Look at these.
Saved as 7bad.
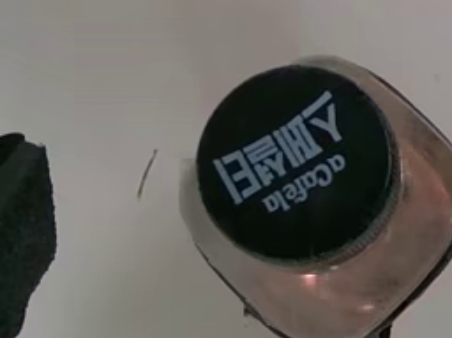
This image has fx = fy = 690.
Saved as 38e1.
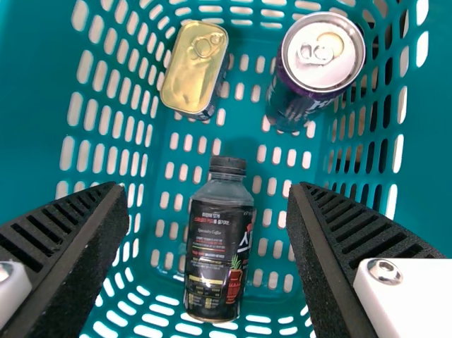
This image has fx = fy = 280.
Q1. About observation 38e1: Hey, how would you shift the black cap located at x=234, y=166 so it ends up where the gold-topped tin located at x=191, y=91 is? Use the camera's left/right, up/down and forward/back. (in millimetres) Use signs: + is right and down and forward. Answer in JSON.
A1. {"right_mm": -46, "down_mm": -80, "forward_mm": 15}

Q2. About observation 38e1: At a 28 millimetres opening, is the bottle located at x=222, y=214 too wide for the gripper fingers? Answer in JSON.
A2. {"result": true}

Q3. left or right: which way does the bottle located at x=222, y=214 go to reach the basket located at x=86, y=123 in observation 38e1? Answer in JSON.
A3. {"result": "left"}

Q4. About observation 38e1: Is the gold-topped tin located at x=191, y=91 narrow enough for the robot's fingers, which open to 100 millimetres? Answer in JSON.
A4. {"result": true}

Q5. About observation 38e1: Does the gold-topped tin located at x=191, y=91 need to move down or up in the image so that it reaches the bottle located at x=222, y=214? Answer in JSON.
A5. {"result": "down"}

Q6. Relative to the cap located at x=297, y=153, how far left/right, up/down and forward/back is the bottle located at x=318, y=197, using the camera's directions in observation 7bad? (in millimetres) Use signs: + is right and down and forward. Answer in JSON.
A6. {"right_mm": 4, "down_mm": 8, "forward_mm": -3}

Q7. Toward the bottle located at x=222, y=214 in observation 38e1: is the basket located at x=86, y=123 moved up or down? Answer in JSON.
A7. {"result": "down"}

